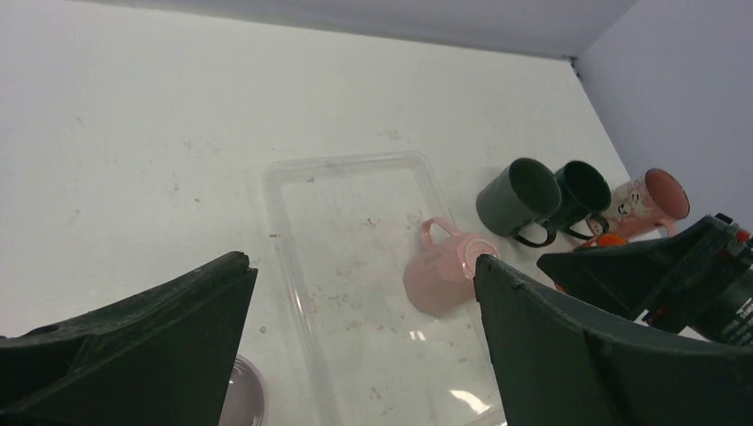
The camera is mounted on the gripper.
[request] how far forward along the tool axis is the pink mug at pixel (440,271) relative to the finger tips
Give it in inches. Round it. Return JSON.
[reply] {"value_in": 6}
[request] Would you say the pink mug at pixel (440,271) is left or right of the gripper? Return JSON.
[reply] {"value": "right"}
